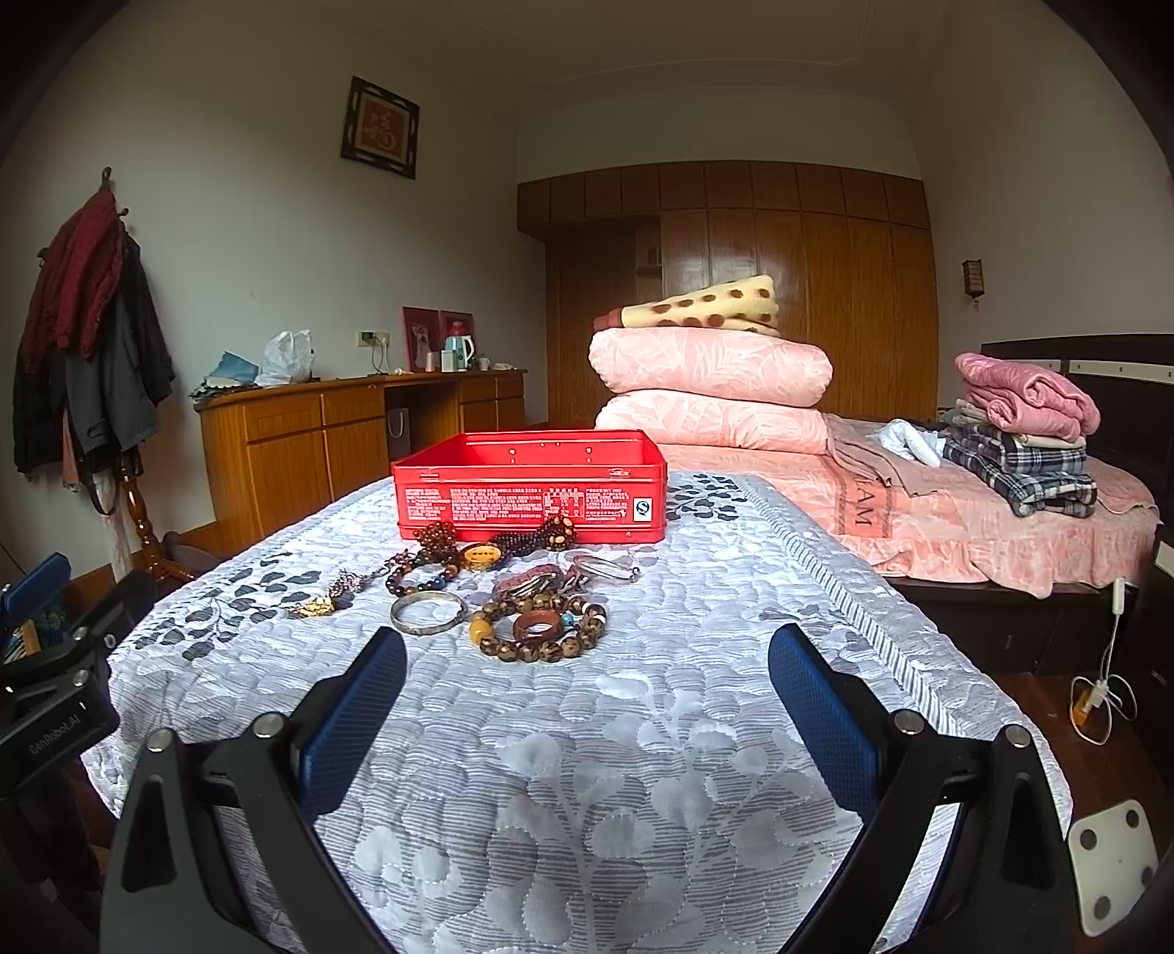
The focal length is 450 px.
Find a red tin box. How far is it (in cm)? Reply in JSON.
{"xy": [529, 496], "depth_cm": 37.8}
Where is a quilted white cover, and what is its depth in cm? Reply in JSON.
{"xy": [632, 734], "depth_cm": 16.7}
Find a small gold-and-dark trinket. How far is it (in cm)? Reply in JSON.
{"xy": [321, 604], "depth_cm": 26.0}
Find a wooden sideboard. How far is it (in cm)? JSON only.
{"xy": [331, 441], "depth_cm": 168.0}
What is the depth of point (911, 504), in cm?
78.7
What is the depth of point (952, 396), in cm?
247.4
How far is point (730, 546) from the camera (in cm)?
37.4
